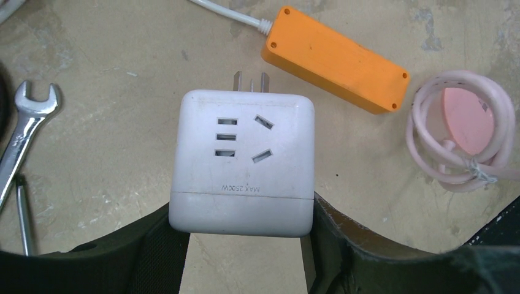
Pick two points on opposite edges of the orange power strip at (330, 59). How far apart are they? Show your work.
True size ≈ 15.8 cm
Edge pixels: (271, 30), (404, 96)
Size in pixels = √((404 − 271)² + (96 − 30)²) = 148 px
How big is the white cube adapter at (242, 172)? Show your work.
True size ≈ 5.5 cm
Edge pixels: (240, 234), (246, 92)
Size in pixels = √((246 − 240)² + (234 − 92)²) = 142 px
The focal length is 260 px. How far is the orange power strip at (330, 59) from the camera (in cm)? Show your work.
Depth = focal length × true size / size in pixels = 260 × 15.8 / 148 = 27.8 cm
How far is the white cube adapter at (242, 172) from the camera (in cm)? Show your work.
Depth = focal length × true size / size in pixels = 260 × 5.5 / 142 = 10.1 cm
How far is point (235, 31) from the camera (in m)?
0.273
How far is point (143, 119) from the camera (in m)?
0.253
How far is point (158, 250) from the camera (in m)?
0.092
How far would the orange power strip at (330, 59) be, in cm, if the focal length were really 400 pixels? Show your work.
Depth = focal length × true size / size in pixels = 400 × 15.8 / 148 = 42.7 cm
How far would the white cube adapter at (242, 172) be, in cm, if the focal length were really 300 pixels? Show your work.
Depth = focal length × true size / size in pixels = 300 × 5.5 / 142 = 11.6 cm
